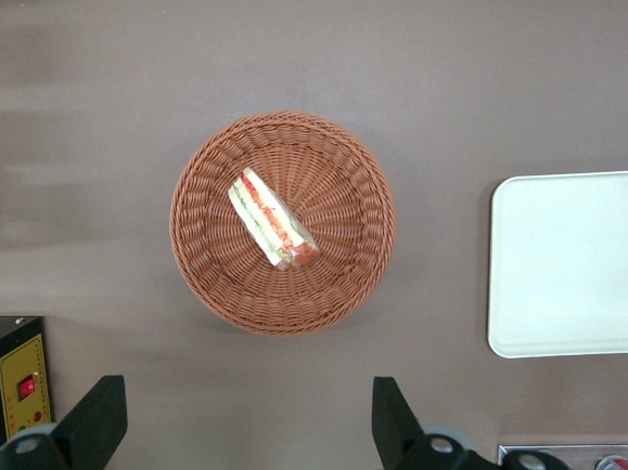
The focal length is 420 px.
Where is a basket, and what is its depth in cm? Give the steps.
Pixel: (345, 275)
Edges: (169, 223), (395, 223)
Span in the image = 395 − 169 = 226 px
Actual span ≈ 29.2 cm
Distance = focal length × actual span ÷ span in the image = 420 × 29.2 ÷ 226 = 54.3 cm
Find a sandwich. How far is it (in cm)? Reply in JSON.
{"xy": [272, 220], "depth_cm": 49.8}
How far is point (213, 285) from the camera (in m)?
0.58
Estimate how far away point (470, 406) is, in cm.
64.0
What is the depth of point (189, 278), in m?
0.56
